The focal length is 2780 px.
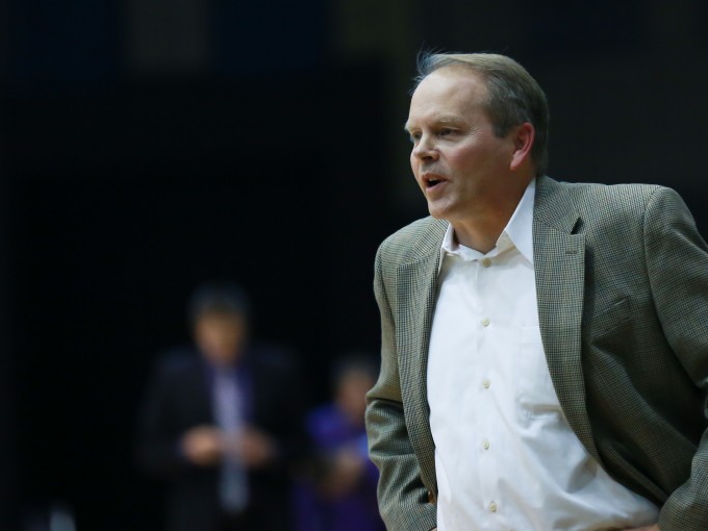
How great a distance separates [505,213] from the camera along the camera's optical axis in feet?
18.0

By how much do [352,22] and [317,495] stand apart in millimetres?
4051

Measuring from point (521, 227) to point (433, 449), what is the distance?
513 mm

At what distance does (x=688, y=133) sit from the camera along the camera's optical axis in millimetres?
17145

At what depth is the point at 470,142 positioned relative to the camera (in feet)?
17.7

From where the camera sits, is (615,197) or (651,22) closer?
(615,197)

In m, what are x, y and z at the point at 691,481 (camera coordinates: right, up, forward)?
(0.60, -0.39, 4.96)

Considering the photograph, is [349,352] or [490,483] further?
[349,352]

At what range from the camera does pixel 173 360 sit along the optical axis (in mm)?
14138

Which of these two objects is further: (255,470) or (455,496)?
(255,470)

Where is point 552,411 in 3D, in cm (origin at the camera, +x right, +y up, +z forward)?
(37, -27, 516)

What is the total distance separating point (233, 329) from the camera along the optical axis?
13941mm

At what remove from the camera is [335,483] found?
1586cm

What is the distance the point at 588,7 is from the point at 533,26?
37 centimetres

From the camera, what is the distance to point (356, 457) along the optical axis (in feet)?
52.6

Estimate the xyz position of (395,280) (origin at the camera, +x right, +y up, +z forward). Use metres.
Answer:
(0.09, -0.03, 5.82)

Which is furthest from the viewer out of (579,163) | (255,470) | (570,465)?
(579,163)

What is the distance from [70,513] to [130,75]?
10.6ft

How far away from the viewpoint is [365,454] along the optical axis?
16.0 m

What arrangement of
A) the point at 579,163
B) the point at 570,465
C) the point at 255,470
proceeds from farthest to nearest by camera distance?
the point at 579,163, the point at 255,470, the point at 570,465

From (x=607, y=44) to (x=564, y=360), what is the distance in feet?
41.5

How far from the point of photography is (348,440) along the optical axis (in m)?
16.4

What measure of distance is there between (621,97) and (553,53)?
1.78 feet
